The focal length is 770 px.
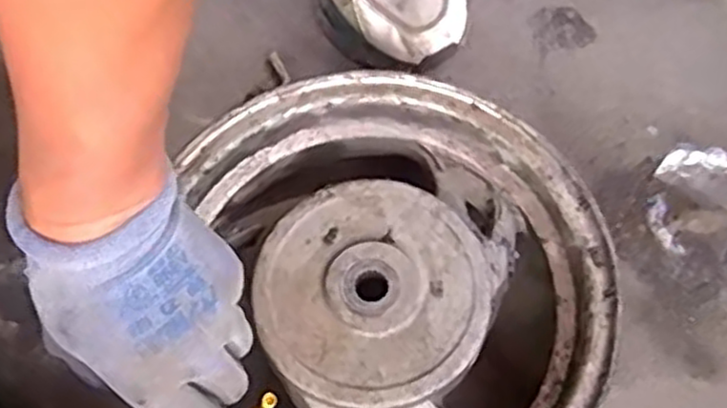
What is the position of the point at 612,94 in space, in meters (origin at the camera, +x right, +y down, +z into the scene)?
(0.178, -0.077, 0.545)

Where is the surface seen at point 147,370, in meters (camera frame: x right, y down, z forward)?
(-0.097, 0.075, 0.344)

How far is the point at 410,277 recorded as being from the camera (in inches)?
16.31

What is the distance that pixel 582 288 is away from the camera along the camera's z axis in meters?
0.417

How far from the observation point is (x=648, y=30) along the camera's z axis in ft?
1.860

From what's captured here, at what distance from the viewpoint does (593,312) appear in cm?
40.3

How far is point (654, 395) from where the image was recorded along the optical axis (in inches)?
17.76

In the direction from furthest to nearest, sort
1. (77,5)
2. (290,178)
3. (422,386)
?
(290,178) > (422,386) > (77,5)

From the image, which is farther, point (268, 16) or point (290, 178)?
point (268, 16)

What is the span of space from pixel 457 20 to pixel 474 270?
0.194 m

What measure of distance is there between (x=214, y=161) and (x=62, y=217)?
142 mm

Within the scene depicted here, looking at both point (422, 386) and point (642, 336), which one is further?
point (642, 336)

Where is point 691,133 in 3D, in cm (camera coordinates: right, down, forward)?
(22.9, -4.9, 52.8)

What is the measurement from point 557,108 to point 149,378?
345mm

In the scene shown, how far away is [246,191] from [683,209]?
286mm

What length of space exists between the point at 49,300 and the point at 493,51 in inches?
14.45

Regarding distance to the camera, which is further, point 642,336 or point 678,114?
point 678,114

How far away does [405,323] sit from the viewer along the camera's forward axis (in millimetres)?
404

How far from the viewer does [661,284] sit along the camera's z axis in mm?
481

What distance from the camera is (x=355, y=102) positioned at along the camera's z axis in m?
0.470

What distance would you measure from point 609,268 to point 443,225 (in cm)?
9.4

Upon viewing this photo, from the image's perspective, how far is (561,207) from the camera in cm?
43.3

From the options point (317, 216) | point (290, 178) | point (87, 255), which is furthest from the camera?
point (290, 178)
